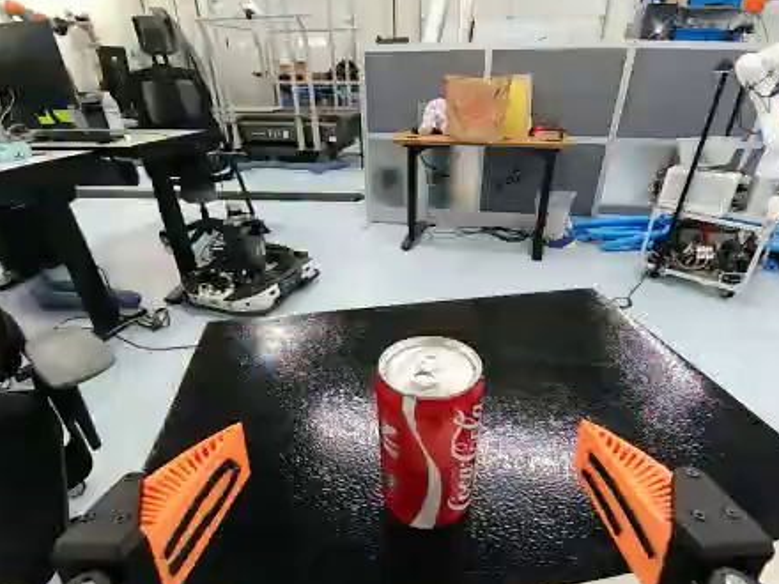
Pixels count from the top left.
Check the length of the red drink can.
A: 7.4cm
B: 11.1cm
B

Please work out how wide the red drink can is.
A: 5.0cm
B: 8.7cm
A

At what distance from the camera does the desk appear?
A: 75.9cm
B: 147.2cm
B

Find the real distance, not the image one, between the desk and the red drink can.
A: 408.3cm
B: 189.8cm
B

